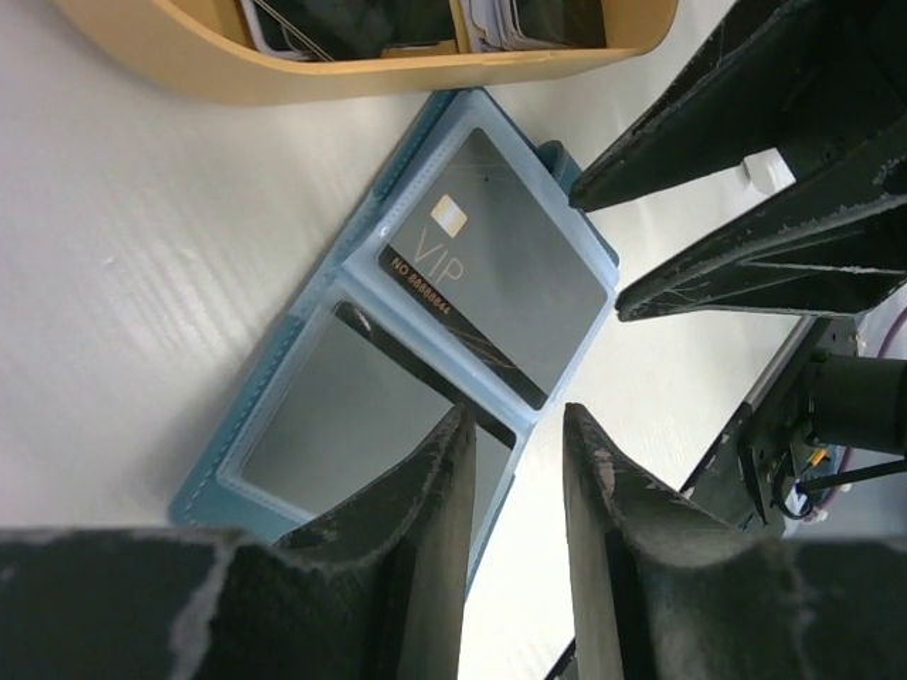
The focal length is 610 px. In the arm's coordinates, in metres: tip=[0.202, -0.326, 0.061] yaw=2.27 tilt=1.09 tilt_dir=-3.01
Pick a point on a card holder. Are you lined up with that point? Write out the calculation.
Card holder: at (363, 371)
Spot straight below the gripper: (405, 401)
Gap right in the picture ≈ -0.014 m
Gap up in the picture ≈ 0.010 m
Picture right, in the arm's axes = (cos(yaw), sin(yaw)) = (cos(2.27), sin(2.27)) = (-0.644, 0.765)
Picture up, in the arm's axes = (-sin(yaw), cos(yaw)) = (-0.765, -0.644)
Move = gap right * picture right + gap up * picture up = -0.014 * (-0.644, 0.765) + 0.010 * (-0.765, -0.644) = (0.001, -0.017) m
New position = tip + move = (0.202, -0.326) + (0.001, -0.017) = (0.203, -0.343) m
Length of the move = sqrt(0.001^2 + (-0.017)^2) = 0.017 m
Lined up (within 0.02 m)? 0.017 < 0.02, so yes
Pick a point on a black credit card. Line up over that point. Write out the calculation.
Black credit card: at (479, 255)
Spot straight below the gripper: (405, 401)
Gap right in the picture ≈ 0.023 m
Gap up in the picture ≈ 0.045 m
Picture right, in the arm's axes = (cos(yaw), sin(yaw)) = (cos(2.27), sin(2.27)) = (-0.644, 0.765)
Picture up, in the arm's axes = (-sin(yaw), cos(yaw)) = (-0.765, -0.644)
Move = gap right * picture right + gap up * picture up = 0.023 * (-0.644, 0.765) + 0.045 * (-0.765, -0.644) = (-0.049, -0.011) m
New position = tip + move = (0.202, -0.326) + (-0.049, -0.011) = (0.153, -0.337) m
Length of the move = sqrt((-0.049)^2 + (-0.011)^2) = 0.050 m
Lined up before moving (within 0.02 m)? 0.050 >= 0.02, so no
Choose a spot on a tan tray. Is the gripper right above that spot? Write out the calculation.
Tan tray: at (176, 38)
Spot straight below the gripper: (405, 401)
Gap right in the picture ≈ -0.069 m
Gap up in the picture ≈ 0.075 m
Picture right, in the arm's axes = (cos(yaw), sin(yaw)) = (cos(2.27), sin(2.27)) = (-0.644, 0.765)
Picture up, in the arm's axes = (-sin(yaw), cos(yaw)) = (-0.765, -0.644)
Move = gap right * picture right + gap up * picture up = -0.069 * (-0.644, 0.765) + 0.075 * (-0.765, -0.644) = (-0.013, -0.101) m
New position = tip + move = (0.202, -0.326) + (-0.013, -0.101) = (0.189, -0.427) m
Length of the move = sqrt((-0.013)^2 + (-0.101)^2) = 0.102 m
Lined up (within 0.02 m)? 0.102 >= 0.02, so no
